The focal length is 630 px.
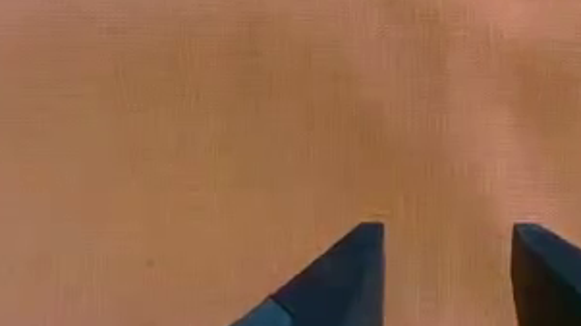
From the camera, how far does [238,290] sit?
13.6 centimetres

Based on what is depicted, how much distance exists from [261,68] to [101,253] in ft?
0.169

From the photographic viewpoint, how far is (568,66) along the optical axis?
0.117 metres

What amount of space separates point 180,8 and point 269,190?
0.129ft

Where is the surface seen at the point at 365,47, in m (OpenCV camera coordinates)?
(0.015, -0.023, 0.121)

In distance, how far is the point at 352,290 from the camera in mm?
77

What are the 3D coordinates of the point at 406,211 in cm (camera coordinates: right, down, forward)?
(2.4, 1.0, 12.7)

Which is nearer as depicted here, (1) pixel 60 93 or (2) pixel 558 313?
(2) pixel 558 313

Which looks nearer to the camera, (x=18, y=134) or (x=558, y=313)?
(x=558, y=313)

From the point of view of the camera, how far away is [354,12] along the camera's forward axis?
120mm

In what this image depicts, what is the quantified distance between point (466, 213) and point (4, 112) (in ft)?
0.309

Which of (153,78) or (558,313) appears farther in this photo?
(153,78)

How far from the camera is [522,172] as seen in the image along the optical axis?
0.123 m

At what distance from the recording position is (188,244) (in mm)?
135

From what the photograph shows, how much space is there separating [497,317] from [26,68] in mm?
108

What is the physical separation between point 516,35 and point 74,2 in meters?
0.085

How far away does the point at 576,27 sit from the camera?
4.53 inches

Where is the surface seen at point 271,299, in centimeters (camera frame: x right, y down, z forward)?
(-0.2, 1.6, 7.6)

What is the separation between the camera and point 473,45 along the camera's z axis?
0.387 feet

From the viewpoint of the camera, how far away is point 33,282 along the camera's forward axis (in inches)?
5.56
